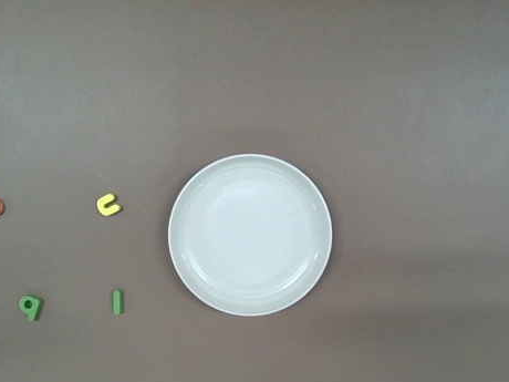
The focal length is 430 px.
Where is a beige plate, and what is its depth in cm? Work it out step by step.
Pixel: (251, 234)
Opposite edges: (192, 177), (308, 293)
Apparent size = √((308 − 192)² + (293 − 177)²) = 164 px
Physical size ≈ 20.0 cm
Distance = focal length × physical size ÷ apparent size = 430 × 20.0 ÷ 164 = 52.4 cm
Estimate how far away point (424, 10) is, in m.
0.495
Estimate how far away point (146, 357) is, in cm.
57.3
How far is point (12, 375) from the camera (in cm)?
57.7
